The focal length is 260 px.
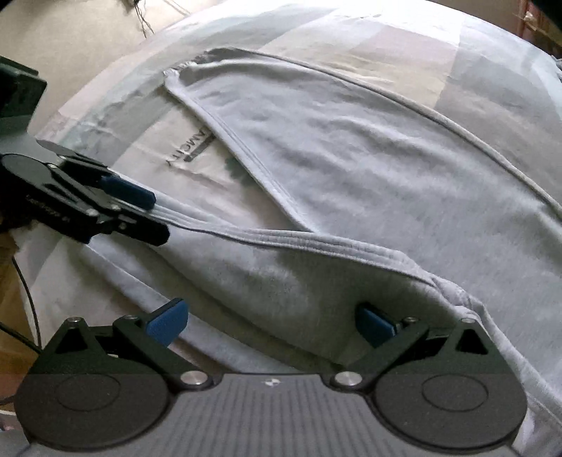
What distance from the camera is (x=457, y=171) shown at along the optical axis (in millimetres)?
212

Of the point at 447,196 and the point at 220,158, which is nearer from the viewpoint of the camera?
the point at 447,196

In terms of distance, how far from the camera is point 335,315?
0.148 metres

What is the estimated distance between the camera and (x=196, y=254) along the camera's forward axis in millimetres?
209

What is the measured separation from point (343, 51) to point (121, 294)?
0.502 m

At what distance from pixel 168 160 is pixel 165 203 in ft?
0.260

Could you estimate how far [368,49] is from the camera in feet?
1.184

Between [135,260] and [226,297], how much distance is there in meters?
0.118

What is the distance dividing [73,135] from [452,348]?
0.762 metres

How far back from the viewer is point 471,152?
21.9 cm

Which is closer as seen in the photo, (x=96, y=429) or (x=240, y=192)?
(x=96, y=429)

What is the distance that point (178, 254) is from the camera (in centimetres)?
21.6

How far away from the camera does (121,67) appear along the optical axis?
0.672 meters

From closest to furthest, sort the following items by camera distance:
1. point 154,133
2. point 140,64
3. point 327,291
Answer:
point 327,291 < point 154,133 < point 140,64

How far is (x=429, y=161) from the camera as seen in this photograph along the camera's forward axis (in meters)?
0.225

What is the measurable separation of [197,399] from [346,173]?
23.1 cm

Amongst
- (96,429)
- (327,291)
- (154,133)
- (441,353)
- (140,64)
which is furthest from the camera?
(140,64)

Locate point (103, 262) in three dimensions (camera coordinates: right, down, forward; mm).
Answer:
(-191, 23, 251)

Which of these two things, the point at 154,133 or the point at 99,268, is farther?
the point at 154,133

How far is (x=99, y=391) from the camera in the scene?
44 millimetres

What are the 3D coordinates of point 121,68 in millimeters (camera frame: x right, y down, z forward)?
(-540, -621, 665)

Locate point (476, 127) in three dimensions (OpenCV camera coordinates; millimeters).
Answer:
(262, -147, 234)

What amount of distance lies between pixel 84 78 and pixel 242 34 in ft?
4.310
